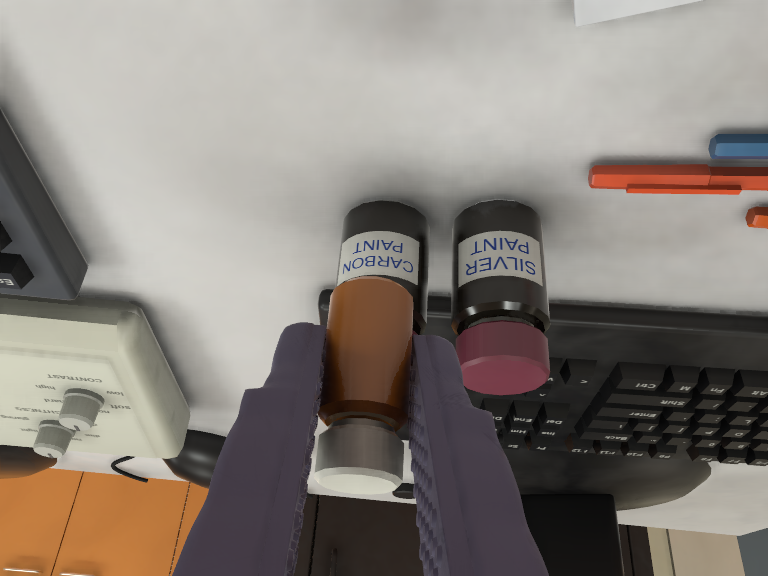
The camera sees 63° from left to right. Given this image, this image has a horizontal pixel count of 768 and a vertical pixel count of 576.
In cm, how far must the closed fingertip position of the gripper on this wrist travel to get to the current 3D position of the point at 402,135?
8.9

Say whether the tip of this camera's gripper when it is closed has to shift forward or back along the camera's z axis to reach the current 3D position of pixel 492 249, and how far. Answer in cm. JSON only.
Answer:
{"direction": "forward", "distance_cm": 6.3}

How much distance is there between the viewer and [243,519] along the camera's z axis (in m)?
0.09

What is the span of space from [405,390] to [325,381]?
1.9 centimetres

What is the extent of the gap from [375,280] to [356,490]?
0.05 metres

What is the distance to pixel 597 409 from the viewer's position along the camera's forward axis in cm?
35.9

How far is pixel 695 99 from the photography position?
0.649ft

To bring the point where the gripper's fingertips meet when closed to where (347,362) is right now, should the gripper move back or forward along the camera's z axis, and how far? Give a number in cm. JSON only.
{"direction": "back", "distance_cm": 2.0}

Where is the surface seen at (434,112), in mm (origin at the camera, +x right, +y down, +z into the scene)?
(17, -58, 209)

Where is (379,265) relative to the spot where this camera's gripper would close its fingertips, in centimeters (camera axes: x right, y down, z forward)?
(0.3, -2.7, 6.3)

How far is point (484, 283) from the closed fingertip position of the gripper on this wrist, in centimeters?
7.3

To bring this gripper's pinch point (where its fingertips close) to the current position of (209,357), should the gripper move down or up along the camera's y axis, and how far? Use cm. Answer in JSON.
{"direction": "down", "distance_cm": 2.4}

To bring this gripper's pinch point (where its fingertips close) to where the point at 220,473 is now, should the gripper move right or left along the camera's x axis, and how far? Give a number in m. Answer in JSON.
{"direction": "left", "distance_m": 0.021}

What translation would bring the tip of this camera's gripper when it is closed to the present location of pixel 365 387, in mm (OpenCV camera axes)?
(0, 4, -24)

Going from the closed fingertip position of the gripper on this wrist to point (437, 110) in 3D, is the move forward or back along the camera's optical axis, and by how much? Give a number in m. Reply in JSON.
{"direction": "forward", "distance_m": 0.041}

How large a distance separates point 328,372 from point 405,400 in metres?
0.02

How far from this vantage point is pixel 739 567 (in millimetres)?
2529

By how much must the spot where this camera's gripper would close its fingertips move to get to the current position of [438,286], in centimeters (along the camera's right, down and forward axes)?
(3.1, -1.9, 13.4)

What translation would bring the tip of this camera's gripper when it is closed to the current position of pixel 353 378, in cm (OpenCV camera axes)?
(-0.2, 0.2, -2.3)

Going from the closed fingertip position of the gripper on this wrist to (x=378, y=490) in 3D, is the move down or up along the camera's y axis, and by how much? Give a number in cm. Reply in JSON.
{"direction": "down", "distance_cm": 2.8}
